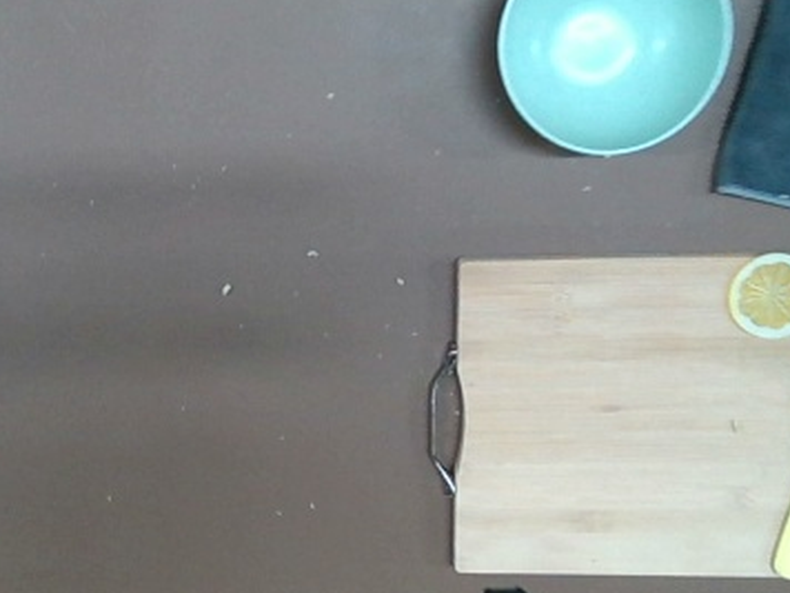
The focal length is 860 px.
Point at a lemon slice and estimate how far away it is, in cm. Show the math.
Position in the image: (775, 294)
Edge pixels: (774, 254), (774, 338)
Span in the image = 338 − 254 = 84 px
True span ≈ 5.8 cm
Depth = focal length × true span / span in the image = 860 × 5.8 / 84 = 59.4 cm
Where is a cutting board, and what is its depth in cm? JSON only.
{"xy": [635, 431], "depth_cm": 59.9}
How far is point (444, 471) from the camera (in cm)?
62.6
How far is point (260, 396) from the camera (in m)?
0.630
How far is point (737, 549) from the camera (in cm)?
61.3
